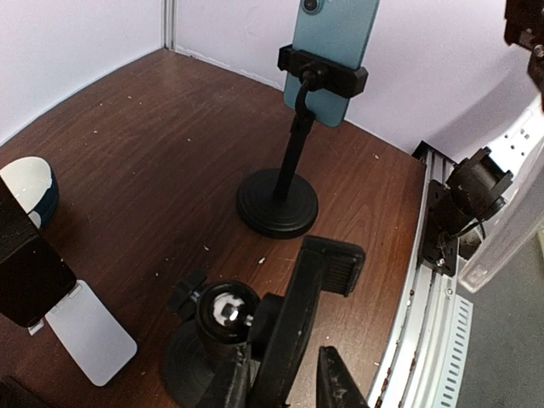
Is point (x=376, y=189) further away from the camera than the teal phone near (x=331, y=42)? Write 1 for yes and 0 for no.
1

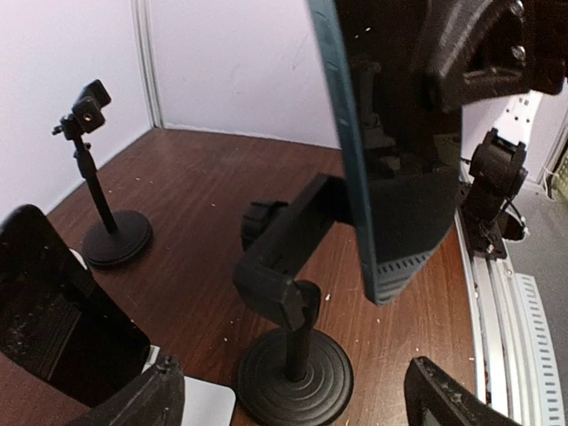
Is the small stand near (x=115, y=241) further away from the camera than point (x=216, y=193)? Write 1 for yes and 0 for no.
0

